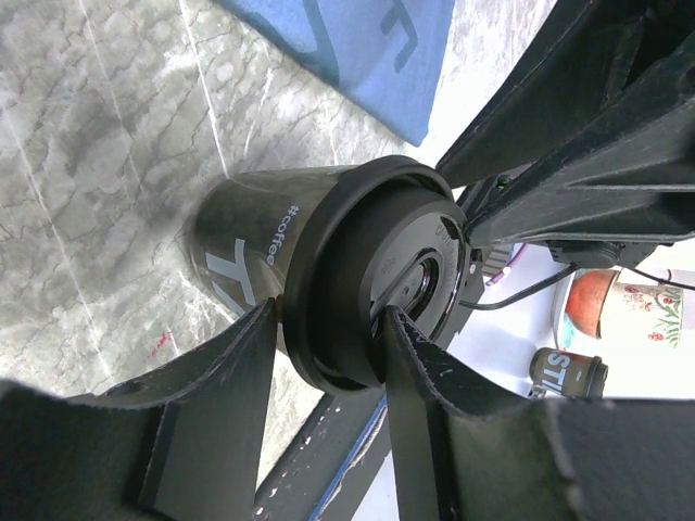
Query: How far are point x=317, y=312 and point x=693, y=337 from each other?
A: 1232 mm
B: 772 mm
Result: B
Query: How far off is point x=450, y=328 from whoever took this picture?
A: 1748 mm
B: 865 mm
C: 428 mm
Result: C
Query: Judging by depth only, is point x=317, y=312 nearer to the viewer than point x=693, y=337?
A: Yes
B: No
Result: A
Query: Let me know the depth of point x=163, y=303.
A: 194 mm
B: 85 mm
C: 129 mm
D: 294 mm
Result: A
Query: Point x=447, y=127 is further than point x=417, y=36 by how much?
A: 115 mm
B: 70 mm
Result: B
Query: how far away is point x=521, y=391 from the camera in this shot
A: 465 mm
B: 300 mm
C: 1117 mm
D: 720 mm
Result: D
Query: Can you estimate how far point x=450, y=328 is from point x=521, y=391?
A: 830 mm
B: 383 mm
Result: B
